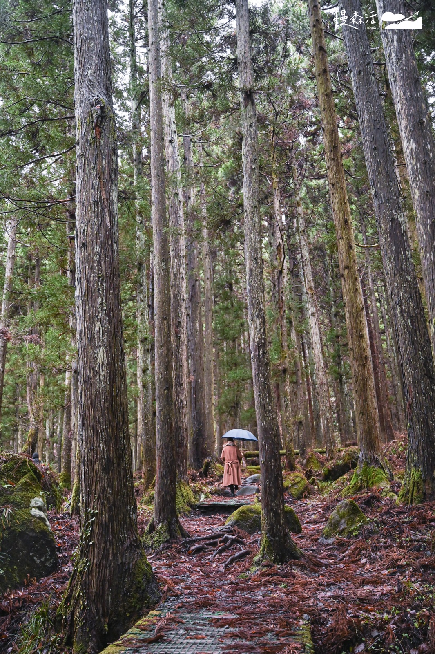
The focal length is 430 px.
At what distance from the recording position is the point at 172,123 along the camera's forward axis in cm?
1258

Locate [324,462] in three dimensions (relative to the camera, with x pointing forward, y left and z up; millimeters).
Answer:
(15945, -3981, -5018)

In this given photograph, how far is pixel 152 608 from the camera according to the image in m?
4.54

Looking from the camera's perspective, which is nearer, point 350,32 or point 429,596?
point 429,596

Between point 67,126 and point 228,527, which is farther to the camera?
point 67,126

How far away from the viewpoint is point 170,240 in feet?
40.2

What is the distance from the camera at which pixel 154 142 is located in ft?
28.6

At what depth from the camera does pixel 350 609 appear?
408cm

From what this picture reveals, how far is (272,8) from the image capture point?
13602 mm

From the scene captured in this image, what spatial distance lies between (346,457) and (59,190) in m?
10.9

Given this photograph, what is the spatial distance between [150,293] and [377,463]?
10047 millimetres

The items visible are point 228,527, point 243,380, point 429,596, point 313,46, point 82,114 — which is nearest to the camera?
point 429,596

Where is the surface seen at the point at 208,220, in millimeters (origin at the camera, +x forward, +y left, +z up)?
(12305, 245, 3031)

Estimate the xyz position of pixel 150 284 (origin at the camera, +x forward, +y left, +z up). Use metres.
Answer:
(18.53, 2.87, 1.82)

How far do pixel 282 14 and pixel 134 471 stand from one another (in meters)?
22.5

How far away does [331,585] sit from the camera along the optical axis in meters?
4.92

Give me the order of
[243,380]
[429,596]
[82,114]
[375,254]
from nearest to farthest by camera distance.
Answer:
[429,596] < [82,114] < [375,254] < [243,380]

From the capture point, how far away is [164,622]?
413 centimetres

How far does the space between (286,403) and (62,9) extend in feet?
40.2

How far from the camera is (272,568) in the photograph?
5617 mm

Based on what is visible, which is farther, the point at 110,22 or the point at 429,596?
the point at 110,22

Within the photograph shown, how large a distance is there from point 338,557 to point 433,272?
408 centimetres

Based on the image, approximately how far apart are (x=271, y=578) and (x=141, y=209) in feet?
31.5
